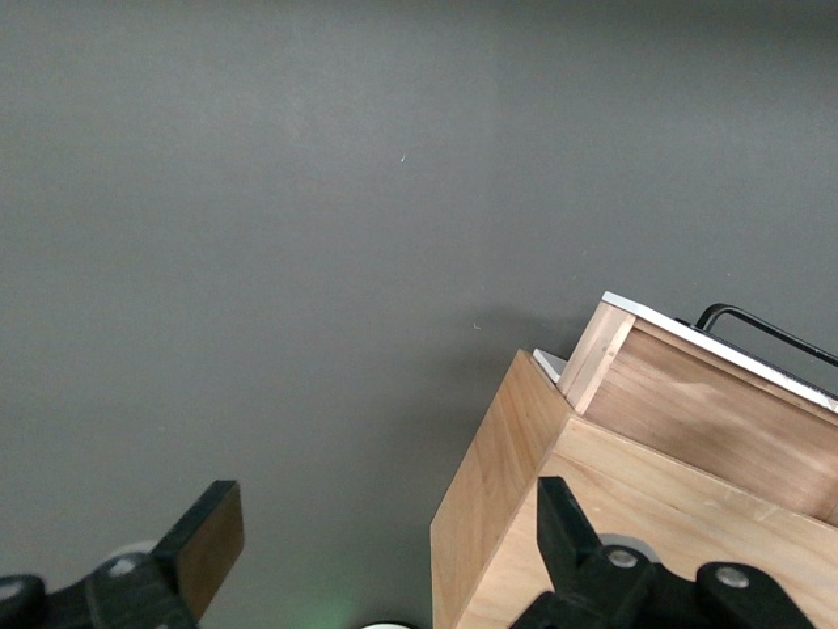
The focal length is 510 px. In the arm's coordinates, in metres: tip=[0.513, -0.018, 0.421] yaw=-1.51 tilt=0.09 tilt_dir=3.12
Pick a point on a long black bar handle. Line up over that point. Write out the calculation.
Long black bar handle: pixel (711, 315)
Where the gripper would land: (416, 309)
Gap right in the picture ≈ 0.254 m
Gap up in the picture ≈ 0.015 m
Picture right, in the arm's axes = (cos(yaw), sin(yaw)) = (cos(-1.51), sin(-1.51)) = (0.061, -0.998)
Picture up, in the arm's axes = (-sin(yaw), cos(yaw)) = (0.998, 0.061)
Move = gap right × picture right + gap up × picture up = 0.254 × (0.061, -0.998) + 0.015 × (0.998, 0.061) = (0.030, -0.253) m
Target = tip + move = (0.513, -0.018) + (0.030, -0.253) = (0.543, -0.271) m
Distance to move = √(0.030² + (-0.253)²) = 0.255 m
Lined up to begin with (within 0.02 m)? 0.255 ≥ 0.02, so no
